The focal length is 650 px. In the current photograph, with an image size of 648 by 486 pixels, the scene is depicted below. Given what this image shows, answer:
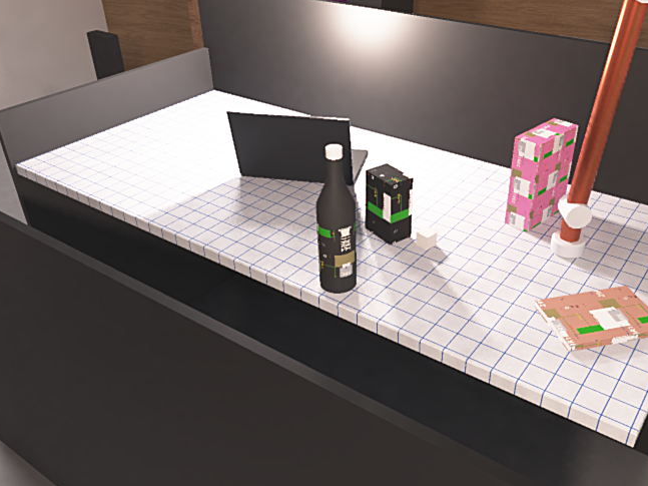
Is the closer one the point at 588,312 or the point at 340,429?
the point at 340,429

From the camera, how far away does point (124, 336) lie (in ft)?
3.834

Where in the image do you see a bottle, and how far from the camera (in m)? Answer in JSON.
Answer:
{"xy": [336, 227], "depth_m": 1.220}

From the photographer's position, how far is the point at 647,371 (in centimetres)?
107.4

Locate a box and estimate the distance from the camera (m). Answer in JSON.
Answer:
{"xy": [389, 202], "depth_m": 1.393}

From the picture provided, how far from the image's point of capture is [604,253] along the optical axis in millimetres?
1385

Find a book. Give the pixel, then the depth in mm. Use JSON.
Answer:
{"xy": [599, 318], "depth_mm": 1177}

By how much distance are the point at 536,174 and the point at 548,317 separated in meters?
0.358

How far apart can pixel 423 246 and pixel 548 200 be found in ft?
1.073

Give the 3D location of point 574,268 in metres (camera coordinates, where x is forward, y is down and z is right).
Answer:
(1.342, 0.053, 0.533)

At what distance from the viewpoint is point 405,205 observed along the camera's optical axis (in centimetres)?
141.7

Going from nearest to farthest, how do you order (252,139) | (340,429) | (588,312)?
(340,429), (588,312), (252,139)

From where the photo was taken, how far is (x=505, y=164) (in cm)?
175.7

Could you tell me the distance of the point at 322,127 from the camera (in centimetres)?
159.2

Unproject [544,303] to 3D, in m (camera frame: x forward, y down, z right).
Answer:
(1.223, 0.116, 0.426)

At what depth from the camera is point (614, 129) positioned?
5.004 ft

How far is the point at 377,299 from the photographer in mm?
1280

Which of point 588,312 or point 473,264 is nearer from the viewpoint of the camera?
point 588,312

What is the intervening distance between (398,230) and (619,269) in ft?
1.576

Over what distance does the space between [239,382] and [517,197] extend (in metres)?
0.798
